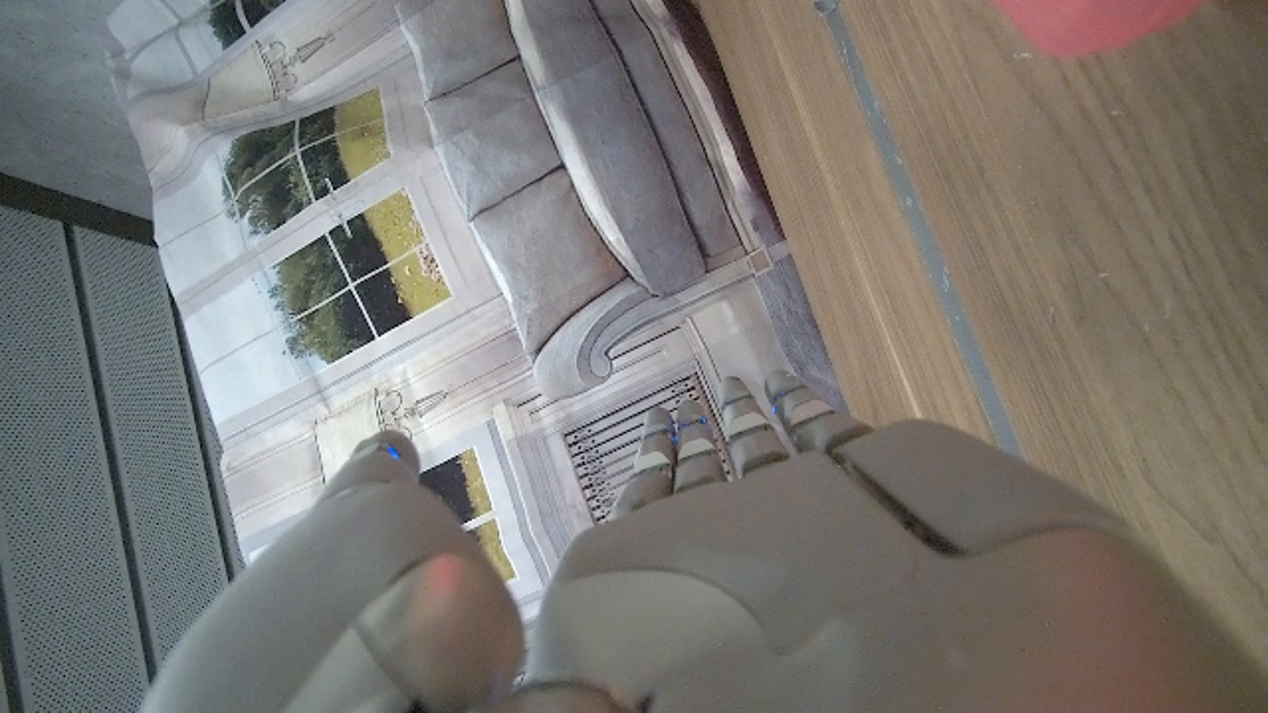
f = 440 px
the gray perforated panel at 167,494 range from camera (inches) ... 48
